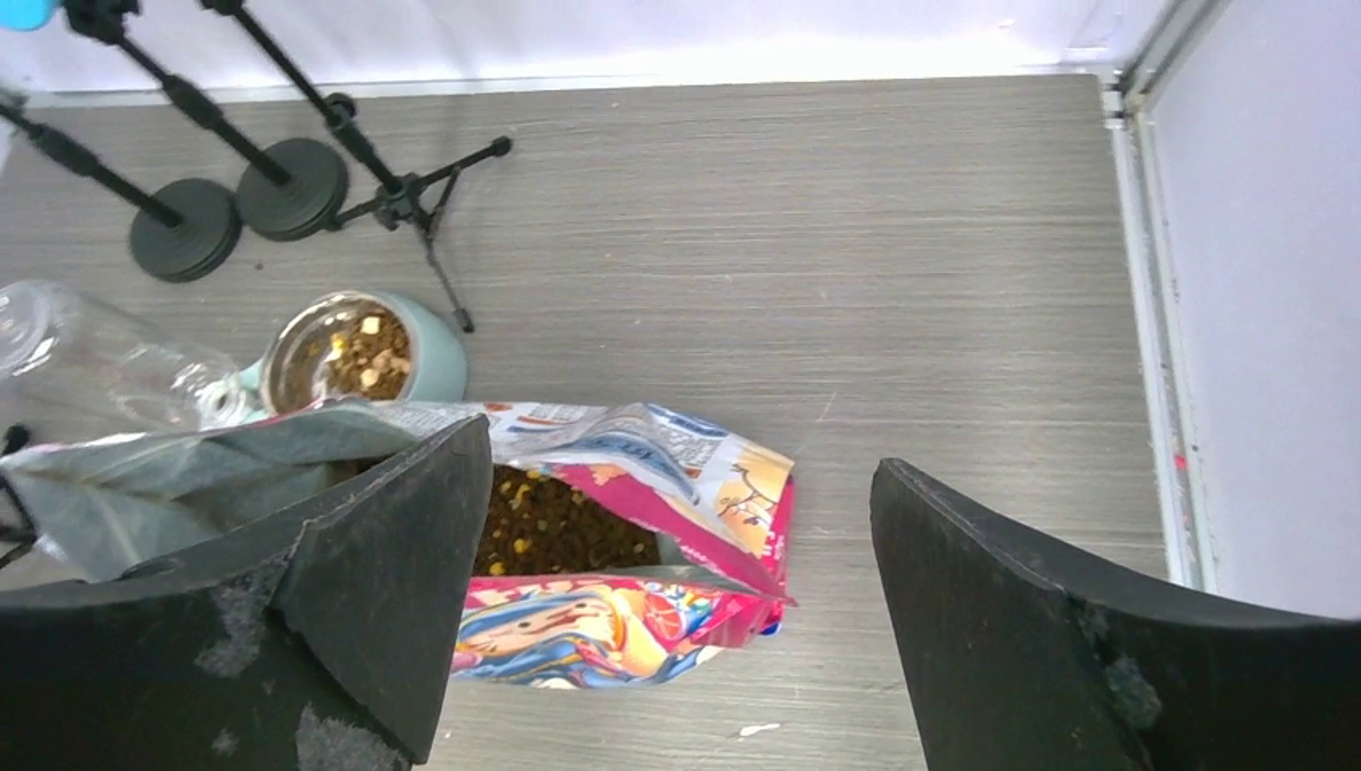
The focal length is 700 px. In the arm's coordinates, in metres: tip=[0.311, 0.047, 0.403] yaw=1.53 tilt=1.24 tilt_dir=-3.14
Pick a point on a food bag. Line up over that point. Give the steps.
Food bag: pixel (129, 497)
Going straight down, the gripper lands at: (720, 547)
Offset right in the picture ≈ -0.236 m
Offset up in the picture ≈ 0.018 m
Picture right, in the arm's axes = (cos(yaw), sin(yaw)) = (cos(1.53), sin(1.53)) = (0.041, 0.999)
Picture up, in the arm's axes = (-sin(yaw), cos(yaw)) = (-0.999, 0.041)
Move = offset right × picture right + offset up × picture up = -0.236 × (0.041, 0.999) + 0.018 × (-0.999, 0.041) = (-0.028, -0.235) m
New position = tip + move = (0.311, 0.047) + (-0.028, -0.235) = (0.283, -0.188) m
Length of the move = √((-0.028)² + (-0.235)²) = 0.237 m
Lined up to begin with (within 0.02 m)? 0.237 ≥ 0.02, so no
